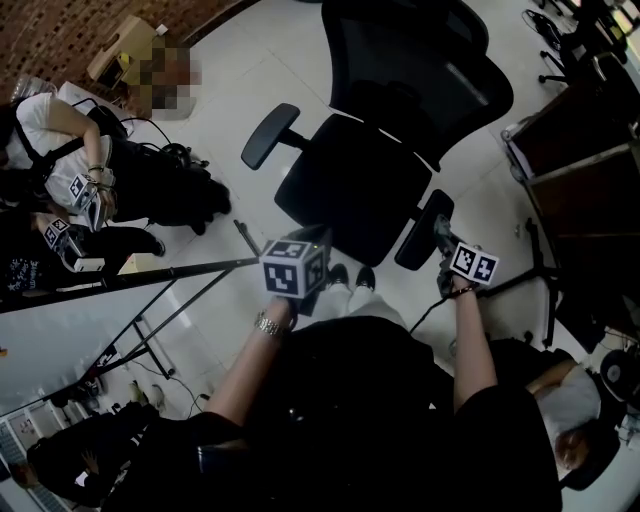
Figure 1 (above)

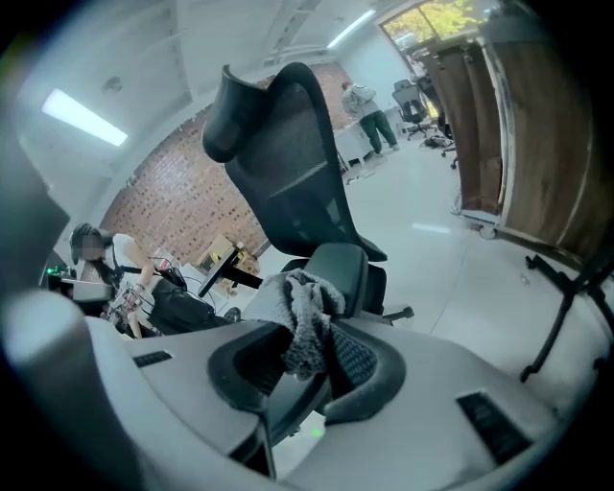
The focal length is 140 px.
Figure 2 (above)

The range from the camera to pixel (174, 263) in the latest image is 185.0 centimeters.
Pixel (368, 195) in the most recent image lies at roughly 170.8 centimeters from the camera.
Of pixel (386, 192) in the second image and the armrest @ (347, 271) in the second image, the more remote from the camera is pixel (386, 192) in the second image.
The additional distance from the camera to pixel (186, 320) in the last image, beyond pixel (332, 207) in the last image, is 35.8 centimeters.
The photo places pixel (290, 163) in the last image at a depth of 34.9 centimeters.
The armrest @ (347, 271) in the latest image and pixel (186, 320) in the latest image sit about 110.9 centimeters from each other.
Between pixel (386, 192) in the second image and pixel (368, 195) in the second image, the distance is 22.5 centimeters.
